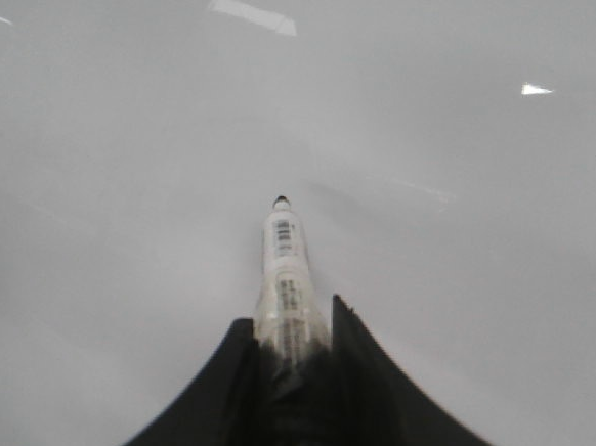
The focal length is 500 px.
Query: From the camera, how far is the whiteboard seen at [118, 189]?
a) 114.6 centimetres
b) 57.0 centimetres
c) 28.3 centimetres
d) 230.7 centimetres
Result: c) 28.3 centimetres
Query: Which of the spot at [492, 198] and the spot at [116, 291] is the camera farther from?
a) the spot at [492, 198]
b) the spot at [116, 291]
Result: b) the spot at [116, 291]
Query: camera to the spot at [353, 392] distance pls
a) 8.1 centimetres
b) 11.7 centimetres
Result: a) 8.1 centimetres
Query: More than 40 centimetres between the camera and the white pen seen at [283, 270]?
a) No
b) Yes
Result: a) No
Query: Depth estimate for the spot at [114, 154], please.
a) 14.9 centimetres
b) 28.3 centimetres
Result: b) 28.3 centimetres
